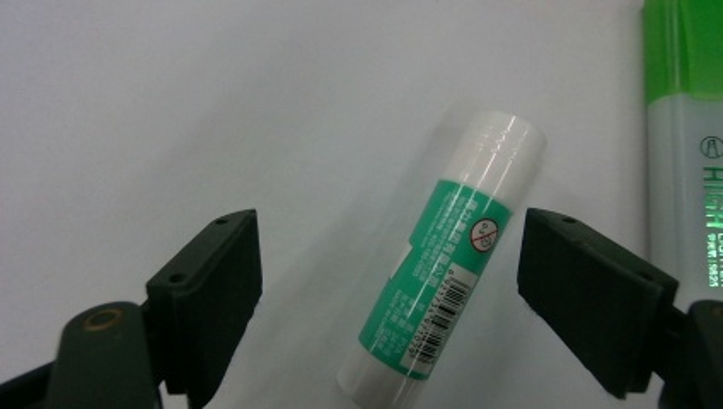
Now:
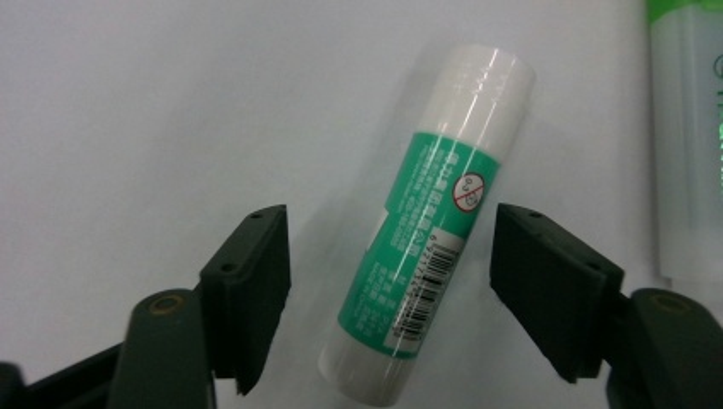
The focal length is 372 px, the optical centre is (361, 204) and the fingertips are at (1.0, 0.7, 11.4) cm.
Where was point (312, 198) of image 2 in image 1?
[341, 228]
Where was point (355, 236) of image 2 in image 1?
[379, 264]
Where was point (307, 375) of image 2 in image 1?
[325, 387]
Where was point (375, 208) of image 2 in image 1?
[400, 242]
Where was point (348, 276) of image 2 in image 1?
[371, 300]
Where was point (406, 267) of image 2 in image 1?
[425, 295]
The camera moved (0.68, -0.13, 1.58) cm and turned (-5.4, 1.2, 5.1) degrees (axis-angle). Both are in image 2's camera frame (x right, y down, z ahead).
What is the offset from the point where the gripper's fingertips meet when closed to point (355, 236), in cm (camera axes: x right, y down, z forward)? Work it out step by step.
Same point in image 1: (379, 264)
Lens distortion: small
Without the rotation = (379, 264) rotated by (5.4, -1.2, -5.1) degrees = (375, 227)
Disparity in x = 375 - 355 = 20 px
Pixels from centre = 375 - 361 = 14 px
Depth = (focal length * move right - pixels from centre * move ahead) / disparity = (372 * 0.68 - 14 * 1.58) / 20 = (252.96 - 22.12) / 20 = 230.84 / 20 = 11.5 cm
Right of the camera = (x - centre x) * depth / focal length = (355 - 361) * 11.5 / 372 = -0.2 cm
Down from the camera = (y - centre y) * depth / focal length = (236 - 204) * 11.5 / 372 = 1.0 cm
Offset = (right, down, depth) - fingertips = (-0.2, 1.0, 11.5) - (1.0, 0.7, 11.4) = (-1.2, 0.3, 0.1) cm
Between the fingers? yes
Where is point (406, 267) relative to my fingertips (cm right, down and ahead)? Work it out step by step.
Same point in image 1: (425, 295)
Lens distortion: small
Without the rotation = (425, 295) rotated by (5.4, -1.2, -5.1) degrees = (422, 253)
Disparity in x = 422 - 406 = 16 px
Pixels from centre = 422 - 361 = 61 px
Depth = (focal length * move right - pixels from centre * move ahead) / disparity = (372 * 0.68 - 61 * 1.58) / 16 = (252.96 - 96.38) / 16 = 156.58 / 16 = 9.8 cm
Right of the camera = (x - centre x) * depth / focal length = (406 - 361) * 9.8 / 372 = 1.2 cm
Down from the camera = (y - centre y) * depth / focal length = (267 - 204) * 9.8 / 372 = 1.7 cm
Offset = (right, down, depth) - fingertips = (1.2, 1.7, 9.8) - (1.0, 0.7, 11.4) = (0.2, 1.0, -1.6) cm
Between the fingers? yes
